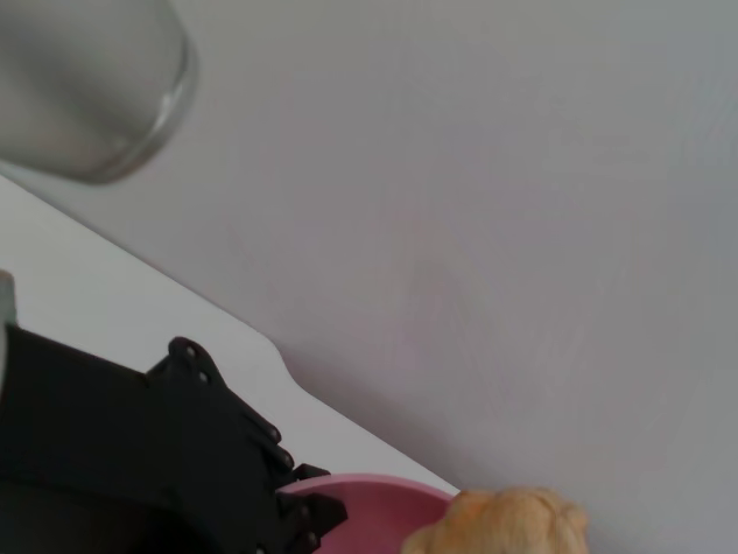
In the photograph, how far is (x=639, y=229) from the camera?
0.33m

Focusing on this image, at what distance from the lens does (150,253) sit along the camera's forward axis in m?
0.55

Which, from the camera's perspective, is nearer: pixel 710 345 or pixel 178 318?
pixel 710 345

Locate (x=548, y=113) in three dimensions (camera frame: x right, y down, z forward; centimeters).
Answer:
(8.5, -7.7, 33.4)

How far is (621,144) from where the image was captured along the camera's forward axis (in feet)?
1.05

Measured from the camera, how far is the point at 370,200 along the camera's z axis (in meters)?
0.41

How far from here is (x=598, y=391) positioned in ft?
1.23

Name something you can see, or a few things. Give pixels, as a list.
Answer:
- bread (508, 524)

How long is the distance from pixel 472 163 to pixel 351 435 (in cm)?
19.2

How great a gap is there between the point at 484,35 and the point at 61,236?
376 millimetres

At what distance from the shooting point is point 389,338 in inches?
17.52

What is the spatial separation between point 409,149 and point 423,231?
0.05 m

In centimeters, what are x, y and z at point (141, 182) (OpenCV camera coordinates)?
(-16.6, -6.9, 51.9)

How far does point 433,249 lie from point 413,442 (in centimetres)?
14.4

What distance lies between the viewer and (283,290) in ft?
1.58

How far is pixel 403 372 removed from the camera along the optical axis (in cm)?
45.0
